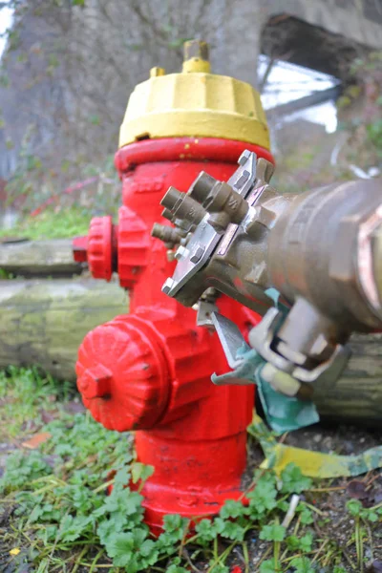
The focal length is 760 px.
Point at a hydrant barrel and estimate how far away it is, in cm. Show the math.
Location: (157, 326)
Edges: (157, 528), (187, 47)
Size in the image = √((187 - 157)² + (528 - 47)²) = 482 px
Physical size ≈ 78.0 cm
Distance from the camera = focal length × physical size / size in the image = 760 × 78.0 / 482 = 123.0 cm
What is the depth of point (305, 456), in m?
1.341
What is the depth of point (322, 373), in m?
0.809
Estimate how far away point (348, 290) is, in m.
0.765
